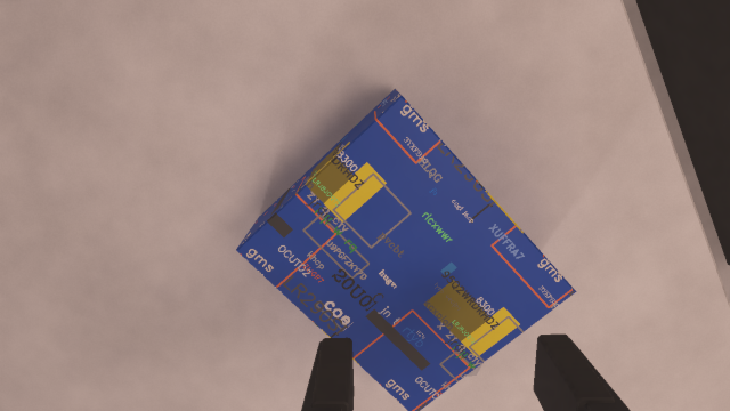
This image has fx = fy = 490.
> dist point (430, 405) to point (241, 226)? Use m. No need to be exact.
around 0.17 m
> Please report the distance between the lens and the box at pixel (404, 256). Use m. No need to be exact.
around 0.23 m
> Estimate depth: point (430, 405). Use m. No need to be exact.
around 0.32 m
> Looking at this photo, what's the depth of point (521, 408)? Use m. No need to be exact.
around 0.32 m
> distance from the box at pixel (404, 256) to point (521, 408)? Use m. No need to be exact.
around 0.16 m
